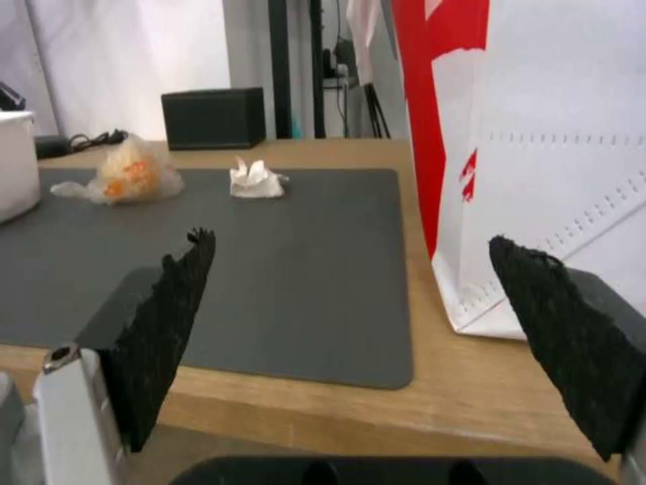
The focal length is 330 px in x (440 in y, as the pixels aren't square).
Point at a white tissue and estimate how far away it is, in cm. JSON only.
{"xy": [256, 182], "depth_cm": 43.6}
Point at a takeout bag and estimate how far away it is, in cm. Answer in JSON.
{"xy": [525, 89], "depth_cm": 17.5}
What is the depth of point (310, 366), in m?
0.21
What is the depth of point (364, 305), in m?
0.25
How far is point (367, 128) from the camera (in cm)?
290.0
